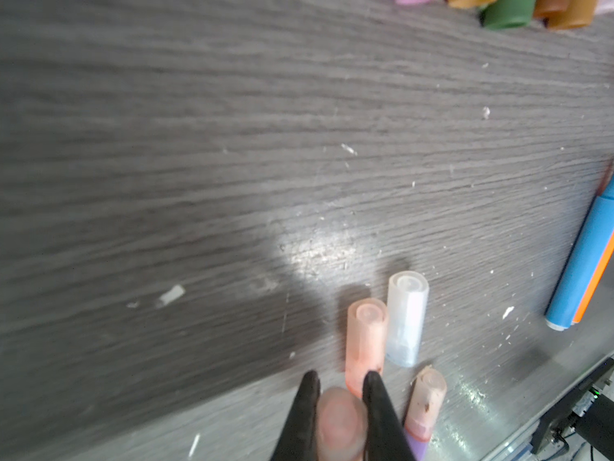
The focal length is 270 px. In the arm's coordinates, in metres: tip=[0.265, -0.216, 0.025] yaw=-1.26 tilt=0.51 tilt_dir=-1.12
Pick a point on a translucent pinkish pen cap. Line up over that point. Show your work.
Translucent pinkish pen cap: pixel (340, 426)
Where the gripper would land: (316, 357)
Error right in the image: about -0.007 m (as if seen from straight overhead; perspective puts the point's pixel right of the landing spot)
Error up in the image: about 0.007 m (as if seen from straight overhead; perspective puts the point's pixel below the landing spot)
Image right, in the arm's axes = (cos(yaw), sin(yaw)) = (cos(-1.26), sin(-1.26)) = (0.306, -0.952)
Image up, in the arm's axes = (-sin(yaw), cos(yaw)) = (0.952, 0.306)
Move = error right * image right + error up * image up = -0.007 * (0.306, -0.952) + 0.007 * (0.952, 0.306) = (0.005, 0.009) m
Goal = tip + move = (0.265, -0.216) + (0.005, 0.009) = (0.270, -0.207) m
Distance to move = sqrt(0.005^2 + 0.009^2) = 0.010 m
Lined up to begin with (within 0.02 m)? 0.010 < 0.02, so yes
